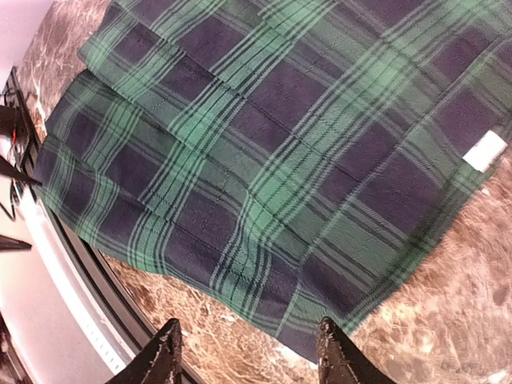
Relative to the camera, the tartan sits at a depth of 0.182 m.
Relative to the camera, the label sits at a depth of 0.135 m.
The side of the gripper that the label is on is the right.
